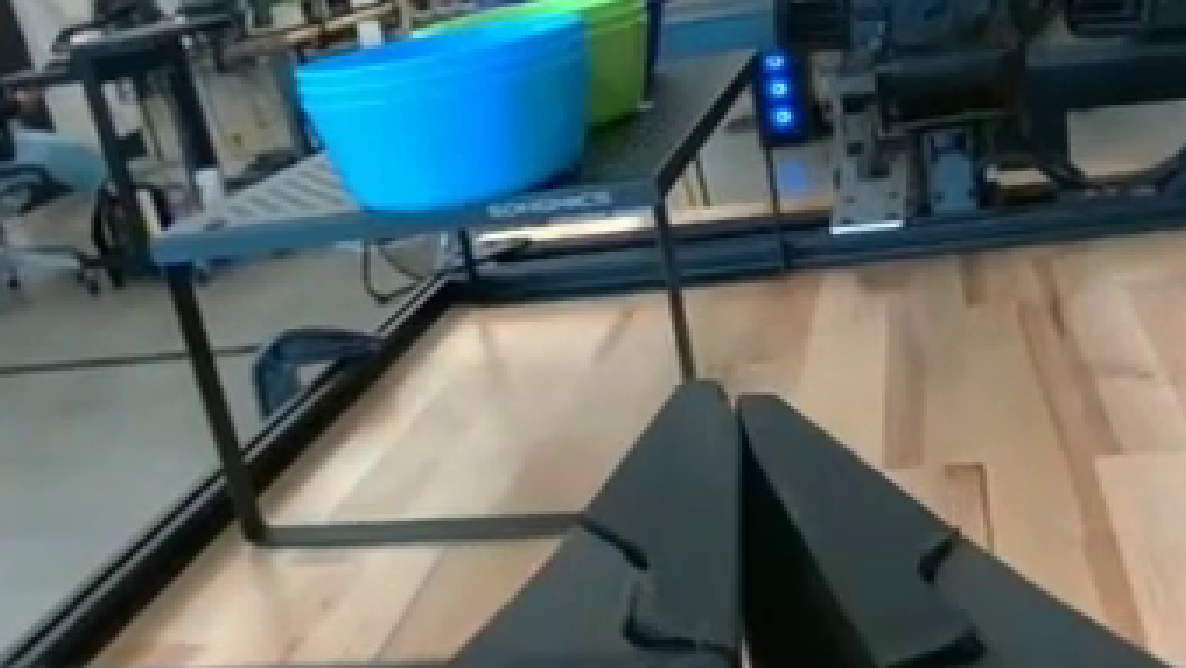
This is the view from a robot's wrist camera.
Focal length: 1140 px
How long is the blue bowl at x=442, y=110 please?
a: 10 centimetres b: 21 centimetres
Answer:
a
Looking at the picture, what's the actual width of the blue bowl at x=442, y=110?
a: 7 centimetres b: 4 centimetres c: 3 centimetres d: 2 centimetres
Answer:
a
What's the depth to the blue bowl at x=442, y=110?
a: 191 centimetres b: 43 centimetres c: 90 centimetres
Answer:
b
